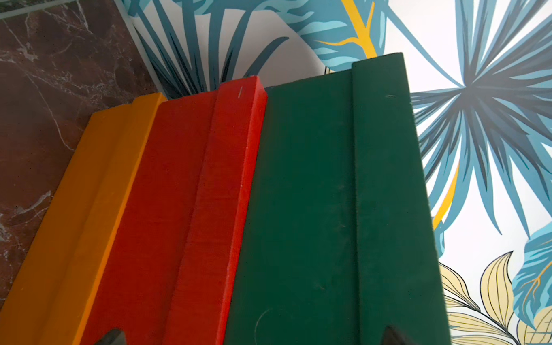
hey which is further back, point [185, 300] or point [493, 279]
Point [493, 279]
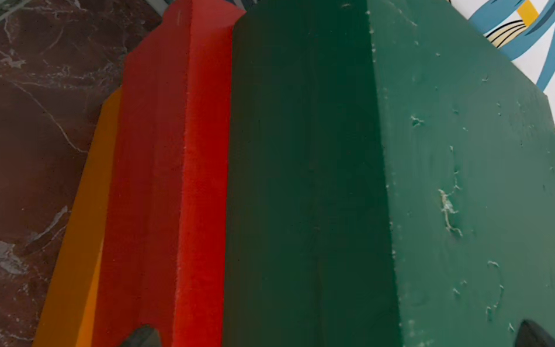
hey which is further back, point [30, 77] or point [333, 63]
Point [30, 77]
